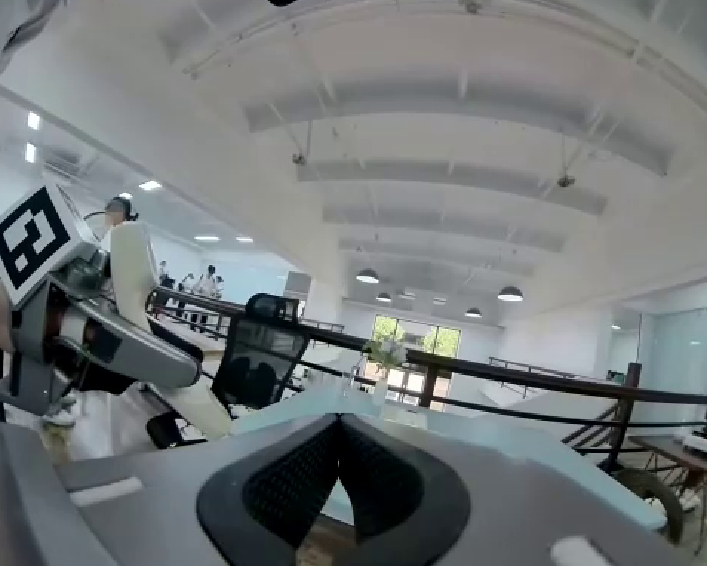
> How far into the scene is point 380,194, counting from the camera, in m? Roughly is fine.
It's roughly 4.38 metres from the lens.
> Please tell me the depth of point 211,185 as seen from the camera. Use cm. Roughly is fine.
That's 316 centimetres.
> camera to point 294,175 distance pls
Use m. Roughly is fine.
Approximately 4.14 metres.
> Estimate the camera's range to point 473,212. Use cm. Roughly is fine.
I'd say 415 centimetres.
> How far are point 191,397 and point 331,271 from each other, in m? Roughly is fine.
Around 6.55 metres, point to point.
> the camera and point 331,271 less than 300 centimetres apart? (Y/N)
N
